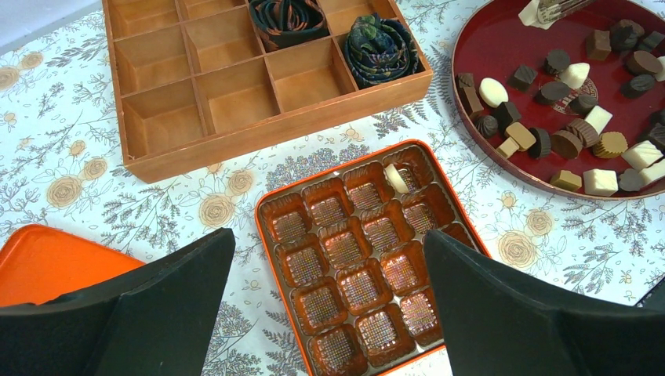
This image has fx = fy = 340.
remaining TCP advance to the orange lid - 3.4 in.
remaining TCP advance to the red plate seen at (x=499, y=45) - 13.8 in.
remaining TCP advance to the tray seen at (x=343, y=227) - 4.4 in.
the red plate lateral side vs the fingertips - Right.
